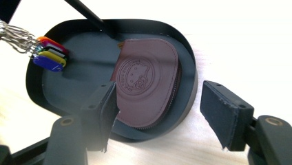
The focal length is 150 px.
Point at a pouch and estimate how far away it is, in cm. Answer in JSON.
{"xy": [148, 82], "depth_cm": 17.1}
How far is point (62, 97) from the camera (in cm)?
25.3
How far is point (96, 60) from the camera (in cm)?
24.4
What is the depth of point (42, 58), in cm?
23.3
